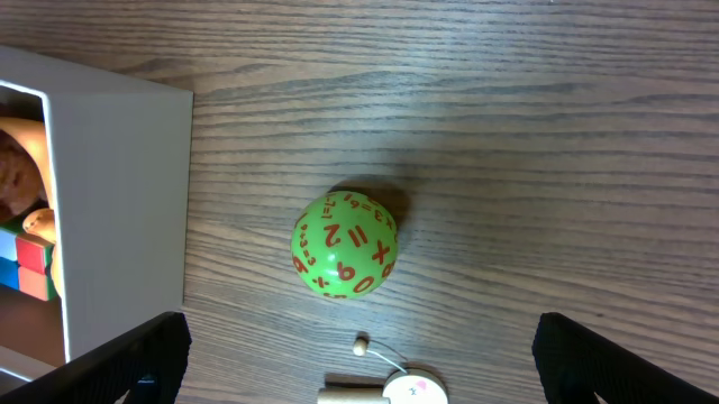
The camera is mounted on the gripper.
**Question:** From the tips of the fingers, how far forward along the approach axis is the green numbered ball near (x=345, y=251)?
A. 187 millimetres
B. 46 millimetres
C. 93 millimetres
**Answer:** C

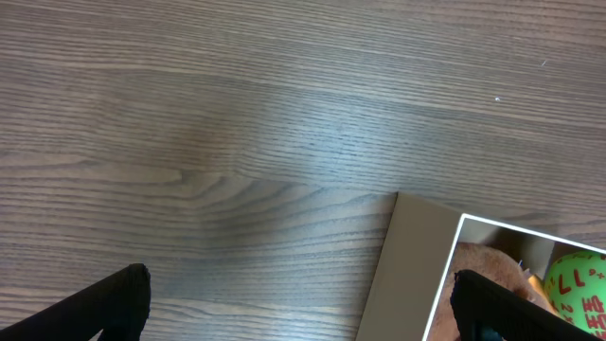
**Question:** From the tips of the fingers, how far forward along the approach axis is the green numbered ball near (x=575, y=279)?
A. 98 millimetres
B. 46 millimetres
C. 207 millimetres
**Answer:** A

